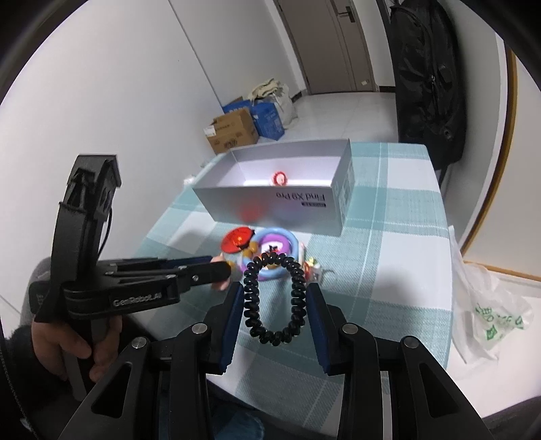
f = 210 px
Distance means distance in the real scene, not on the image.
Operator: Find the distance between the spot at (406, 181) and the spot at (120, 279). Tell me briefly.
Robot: About 30.7 cm.
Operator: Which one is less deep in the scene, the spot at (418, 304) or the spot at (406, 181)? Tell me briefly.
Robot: The spot at (418, 304) sits closer.
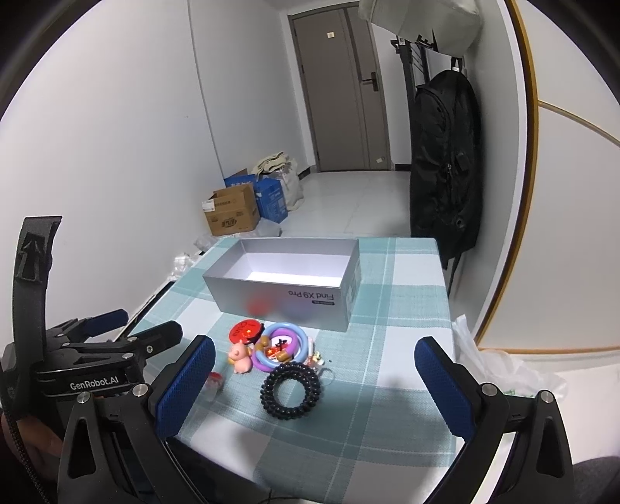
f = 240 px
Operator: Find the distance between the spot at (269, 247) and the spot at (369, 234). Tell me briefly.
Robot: About 100.8 cm.
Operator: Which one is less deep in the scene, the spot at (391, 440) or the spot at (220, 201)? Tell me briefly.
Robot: The spot at (391, 440) sits closer.
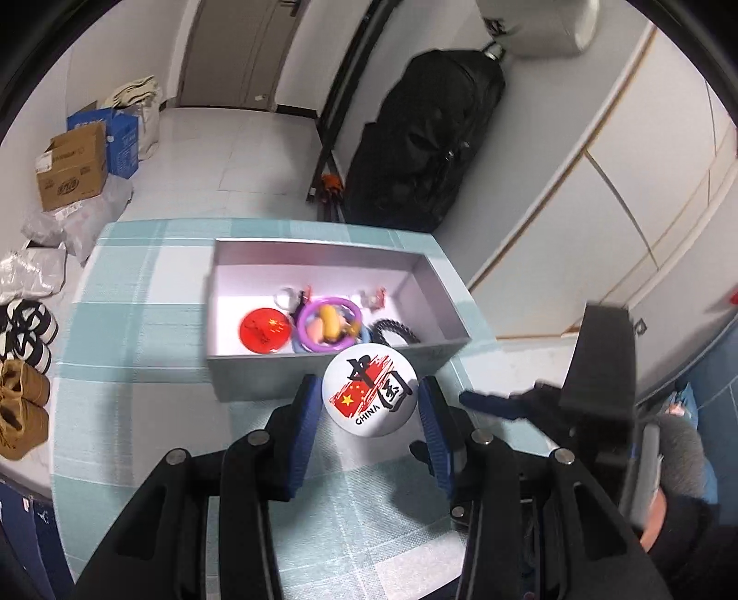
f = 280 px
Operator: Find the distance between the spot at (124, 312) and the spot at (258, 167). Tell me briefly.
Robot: About 127.1 cm.
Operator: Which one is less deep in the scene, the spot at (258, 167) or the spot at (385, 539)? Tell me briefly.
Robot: The spot at (385, 539) sits closer.
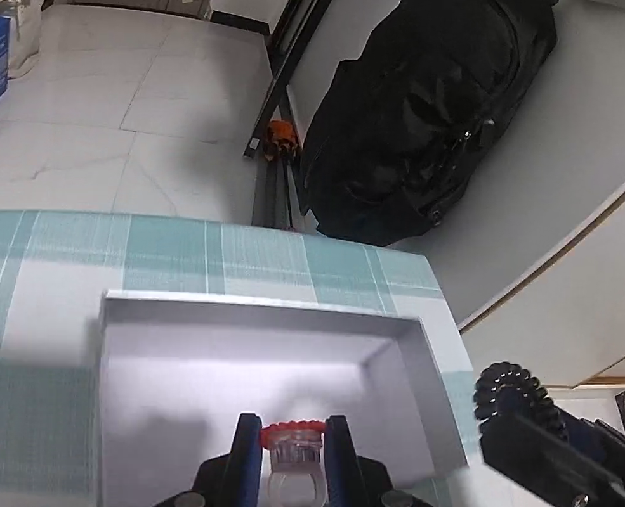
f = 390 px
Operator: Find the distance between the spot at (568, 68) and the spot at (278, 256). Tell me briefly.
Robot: About 43.2 cm.
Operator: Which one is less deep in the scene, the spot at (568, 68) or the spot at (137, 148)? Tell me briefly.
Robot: The spot at (568, 68) sits closer.
